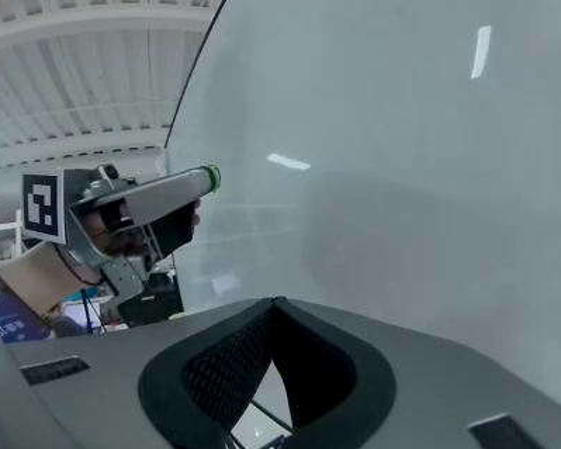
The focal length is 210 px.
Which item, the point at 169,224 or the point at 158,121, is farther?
the point at 158,121

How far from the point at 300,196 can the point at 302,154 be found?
0.05m

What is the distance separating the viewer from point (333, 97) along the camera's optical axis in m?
0.19

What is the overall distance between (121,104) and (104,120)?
387mm

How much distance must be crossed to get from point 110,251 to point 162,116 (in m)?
2.89

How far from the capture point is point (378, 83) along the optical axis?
0.15 m

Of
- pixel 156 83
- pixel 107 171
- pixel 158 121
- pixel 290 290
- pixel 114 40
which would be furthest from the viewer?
pixel 158 121

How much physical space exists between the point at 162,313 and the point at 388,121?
1.81 m

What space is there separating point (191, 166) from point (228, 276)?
0.34 meters

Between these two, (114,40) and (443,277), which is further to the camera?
(114,40)

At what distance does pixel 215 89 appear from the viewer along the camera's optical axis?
40.2 cm

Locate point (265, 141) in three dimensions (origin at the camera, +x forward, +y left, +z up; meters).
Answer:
(0.290, 0.022, 0.119)

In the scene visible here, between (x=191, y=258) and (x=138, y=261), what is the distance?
1.732ft

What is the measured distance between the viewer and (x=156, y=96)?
1929mm

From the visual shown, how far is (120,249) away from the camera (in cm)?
17.2

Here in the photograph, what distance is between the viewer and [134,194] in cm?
15.1

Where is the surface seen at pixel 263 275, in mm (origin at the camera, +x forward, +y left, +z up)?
(337, 26, -81)

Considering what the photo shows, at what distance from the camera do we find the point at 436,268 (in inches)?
5.84

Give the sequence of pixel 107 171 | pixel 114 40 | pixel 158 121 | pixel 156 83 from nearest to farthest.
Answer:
pixel 107 171, pixel 114 40, pixel 156 83, pixel 158 121

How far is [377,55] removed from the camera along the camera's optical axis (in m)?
0.15

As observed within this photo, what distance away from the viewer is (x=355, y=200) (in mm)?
197

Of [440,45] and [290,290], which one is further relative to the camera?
[290,290]

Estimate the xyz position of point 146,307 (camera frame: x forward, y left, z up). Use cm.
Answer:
(141.4, 98.0, -64.7)
